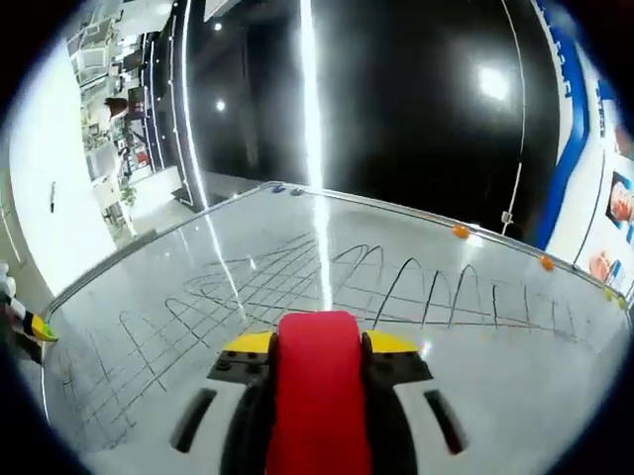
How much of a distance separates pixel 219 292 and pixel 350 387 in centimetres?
14.3

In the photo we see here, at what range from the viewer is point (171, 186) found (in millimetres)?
4413

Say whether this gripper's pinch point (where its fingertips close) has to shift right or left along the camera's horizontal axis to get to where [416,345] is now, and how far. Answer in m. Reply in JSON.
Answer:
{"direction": "right", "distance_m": 0.057}

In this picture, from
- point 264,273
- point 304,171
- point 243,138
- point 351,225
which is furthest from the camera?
point 243,138

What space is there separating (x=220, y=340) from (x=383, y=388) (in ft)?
0.391

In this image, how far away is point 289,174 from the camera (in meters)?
2.352

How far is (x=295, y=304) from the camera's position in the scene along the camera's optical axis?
0.162 m

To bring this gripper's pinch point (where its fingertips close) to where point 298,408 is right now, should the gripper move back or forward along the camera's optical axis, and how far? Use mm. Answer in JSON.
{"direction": "back", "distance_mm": 57}

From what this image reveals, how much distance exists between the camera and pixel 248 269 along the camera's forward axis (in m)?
0.201

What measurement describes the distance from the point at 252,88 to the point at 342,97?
1.363 meters

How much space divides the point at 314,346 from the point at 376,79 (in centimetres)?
185.2

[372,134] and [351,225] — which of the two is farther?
[372,134]

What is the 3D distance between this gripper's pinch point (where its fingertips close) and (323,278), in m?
0.063

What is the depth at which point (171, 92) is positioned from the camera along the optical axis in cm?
303.8

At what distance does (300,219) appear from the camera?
0.295m

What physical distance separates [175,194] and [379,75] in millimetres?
5535

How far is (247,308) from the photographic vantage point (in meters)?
0.158

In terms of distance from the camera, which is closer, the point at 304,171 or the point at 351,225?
the point at 351,225

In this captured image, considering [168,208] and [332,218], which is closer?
[332,218]

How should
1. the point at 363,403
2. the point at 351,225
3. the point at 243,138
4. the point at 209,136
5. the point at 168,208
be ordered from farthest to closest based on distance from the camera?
the point at 168,208 > the point at 209,136 > the point at 243,138 > the point at 351,225 > the point at 363,403

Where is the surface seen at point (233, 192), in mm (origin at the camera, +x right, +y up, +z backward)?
(-1441, 812, -3243)

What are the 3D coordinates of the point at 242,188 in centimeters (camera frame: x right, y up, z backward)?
(-120.3, 81.9, -304.9)

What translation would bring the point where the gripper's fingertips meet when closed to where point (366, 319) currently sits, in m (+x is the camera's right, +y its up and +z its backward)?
(0.024, -0.004, -0.018)

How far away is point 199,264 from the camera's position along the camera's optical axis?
0.682 feet

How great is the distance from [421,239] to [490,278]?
0.326 ft

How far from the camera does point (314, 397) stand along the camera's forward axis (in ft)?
0.246

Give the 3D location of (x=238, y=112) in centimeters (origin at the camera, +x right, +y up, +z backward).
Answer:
(-112.0, 178.8, -234.3)
